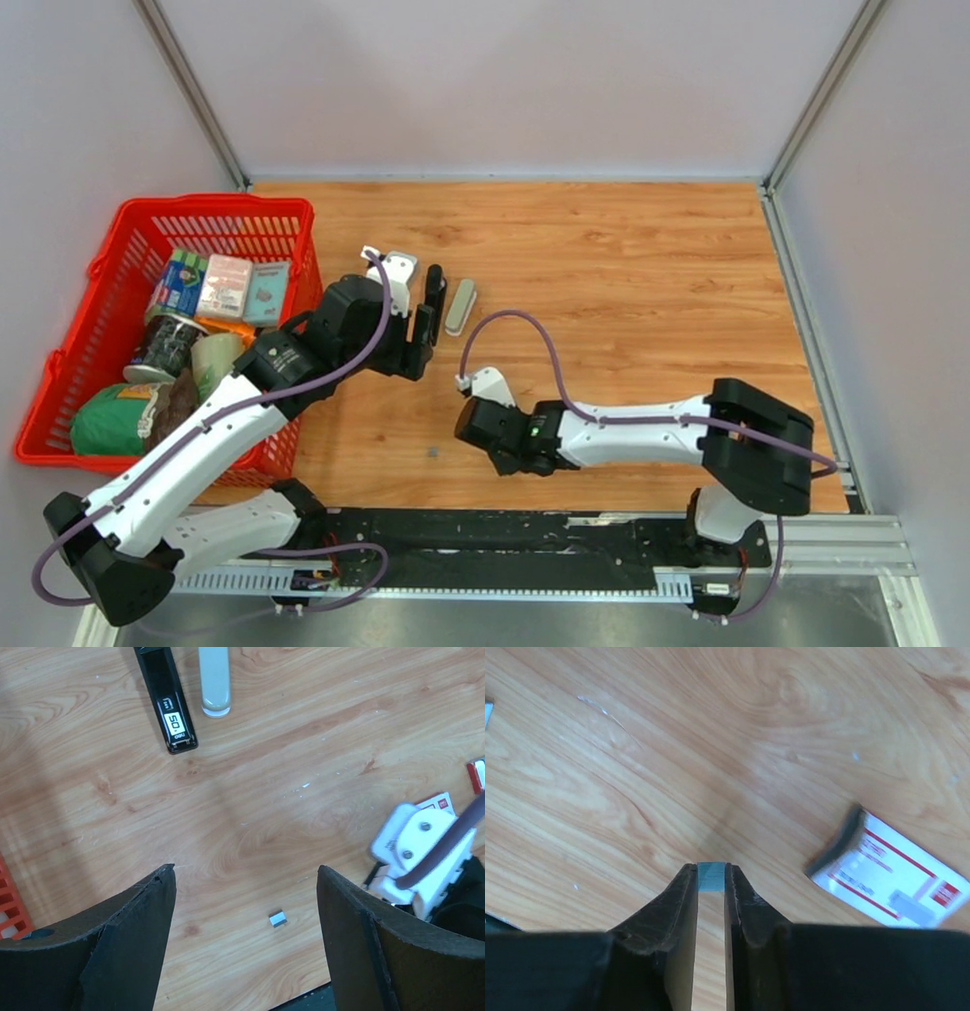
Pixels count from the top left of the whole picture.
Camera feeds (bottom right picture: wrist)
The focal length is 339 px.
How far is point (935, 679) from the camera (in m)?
0.133
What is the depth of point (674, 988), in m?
0.067
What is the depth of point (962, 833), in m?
0.156
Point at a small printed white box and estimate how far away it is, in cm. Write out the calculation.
Location: (891, 879)
Edge pixels: (833, 841), (945, 918)
Apparent span = √((945 − 833)² + (918 − 841)²) = 136 px
Real span ≈ 6.6 cm
Depth = focal length × real span / apparent span = 339 × 6.6 / 136 = 16.5 cm
